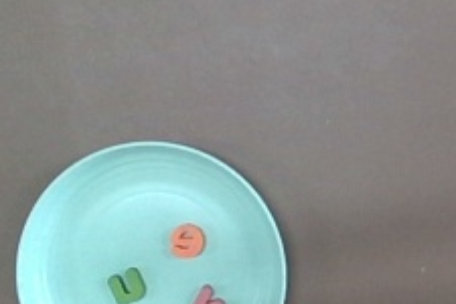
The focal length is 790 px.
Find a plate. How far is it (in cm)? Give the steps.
Pixel: (153, 252)
Endpoints: (17, 274), (286, 274)
Apparent span = 286 - 17 = 269 px
Real span ≈ 19.9 cm
Distance from the camera = focal length · real span / apparent span = 790 · 19.9 / 269 = 58.4 cm
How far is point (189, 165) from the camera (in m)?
0.579
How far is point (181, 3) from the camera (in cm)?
58.4
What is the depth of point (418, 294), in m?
0.599
